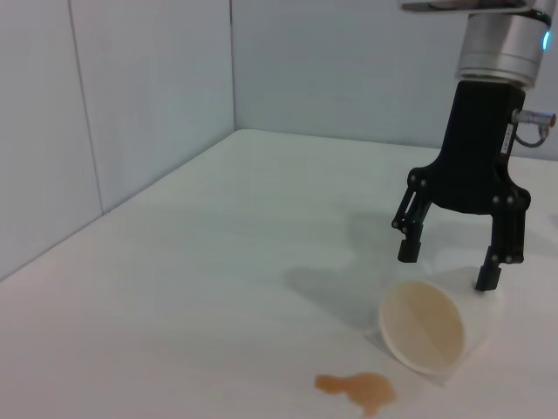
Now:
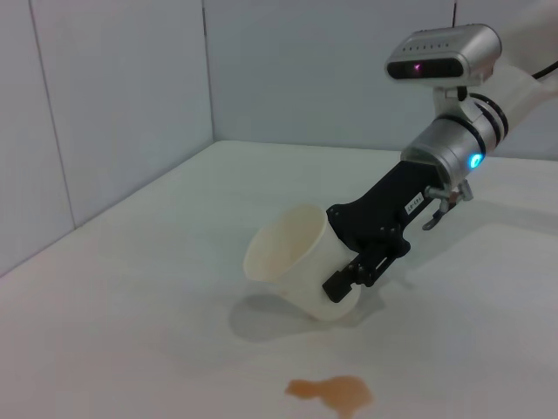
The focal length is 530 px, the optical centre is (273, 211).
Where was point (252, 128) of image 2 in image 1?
[274, 118]
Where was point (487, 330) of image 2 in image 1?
[508, 334]
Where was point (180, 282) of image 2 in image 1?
[208, 272]
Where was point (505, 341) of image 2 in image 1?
[525, 346]
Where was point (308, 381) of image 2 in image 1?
[334, 376]
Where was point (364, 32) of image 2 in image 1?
[392, 27]
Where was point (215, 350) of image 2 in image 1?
[244, 341]
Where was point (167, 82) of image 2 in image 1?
[194, 70]
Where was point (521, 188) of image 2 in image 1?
[542, 191]
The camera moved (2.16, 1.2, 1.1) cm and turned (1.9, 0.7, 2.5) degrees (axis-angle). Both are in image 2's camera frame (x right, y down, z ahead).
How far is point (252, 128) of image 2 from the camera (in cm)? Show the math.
In image 1: (274, 118)
Lens distortion: small
With the camera's turn undone = (274, 118) rotated by (-1.9, -0.7, -2.5) degrees = (264, 136)
Parallax in x = 264 - 252 = 12 px
Pixels from centre = 264 - 273 = -9 px
Depth = (focal length * move right - pixels from centre * move ahead) / parallax = (530 * 2.16 - (-9) * 1.1) / 12 = (1144.8 - (-9.9)) / 12 = 1154.7 / 12 = 96.2 cm
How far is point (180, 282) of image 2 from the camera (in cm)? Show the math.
In image 1: (208, 272)
Lens distortion: small
With the camera's turn undone = (208, 272) rotated by (-1.9, -0.7, -2.5) degrees = (204, 293)
Parallax in x = 204 - 180 = 24 px
Pixels from centre = 204 - 273 = -69 px
Depth = (focal length * move right - pixels from centre * move ahead) / parallax = (530 * 2.16 - (-69) * 1.1) / 24 = (1144.8 - (-75.9)) / 24 = 1220.7 / 24 = 50.9 cm
